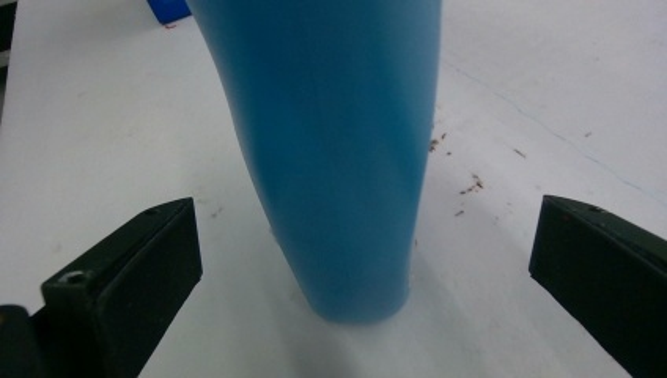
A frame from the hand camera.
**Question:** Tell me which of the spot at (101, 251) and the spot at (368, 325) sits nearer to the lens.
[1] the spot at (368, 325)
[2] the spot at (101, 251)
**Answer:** 2

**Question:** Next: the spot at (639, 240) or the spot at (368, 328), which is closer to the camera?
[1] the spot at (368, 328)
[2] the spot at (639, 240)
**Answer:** 2

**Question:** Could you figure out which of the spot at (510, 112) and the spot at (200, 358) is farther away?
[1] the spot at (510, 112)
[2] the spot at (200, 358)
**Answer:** 1

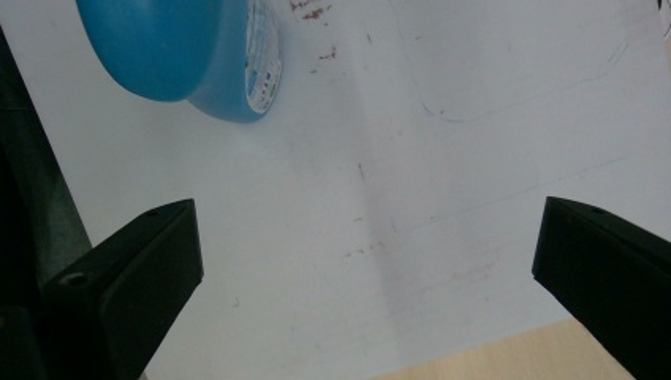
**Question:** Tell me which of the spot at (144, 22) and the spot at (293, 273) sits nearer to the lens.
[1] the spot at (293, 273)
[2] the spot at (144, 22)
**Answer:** 2

